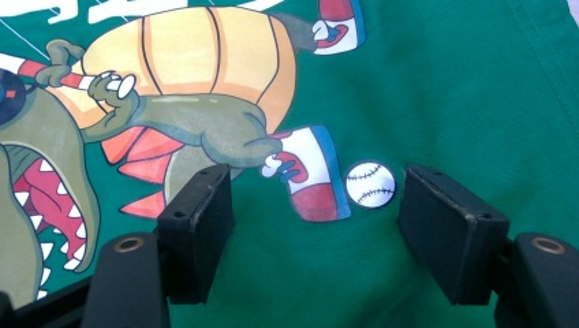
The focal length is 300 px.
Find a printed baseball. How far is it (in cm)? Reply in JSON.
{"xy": [370, 183], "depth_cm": 11.3}
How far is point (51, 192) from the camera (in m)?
0.112
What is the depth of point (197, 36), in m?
0.130
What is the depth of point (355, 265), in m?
0.104
